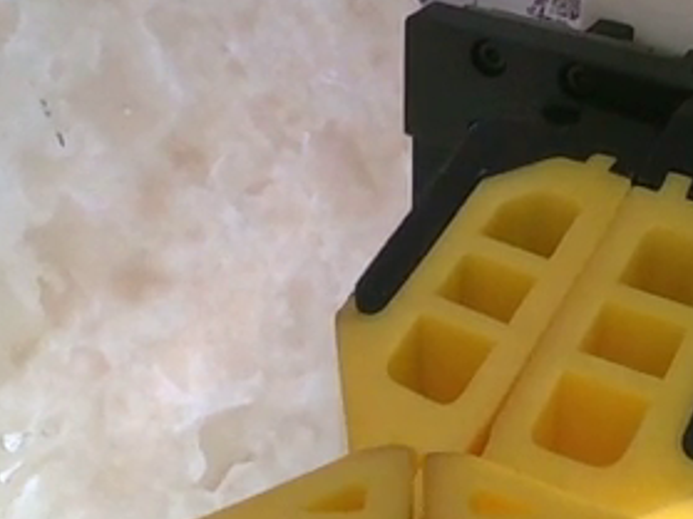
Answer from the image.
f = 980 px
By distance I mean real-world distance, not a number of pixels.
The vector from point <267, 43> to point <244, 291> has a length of 6 inches.
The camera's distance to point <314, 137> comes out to 21 inches.
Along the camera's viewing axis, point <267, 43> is 21 inches out.
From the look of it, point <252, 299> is 18 inches from the camera.
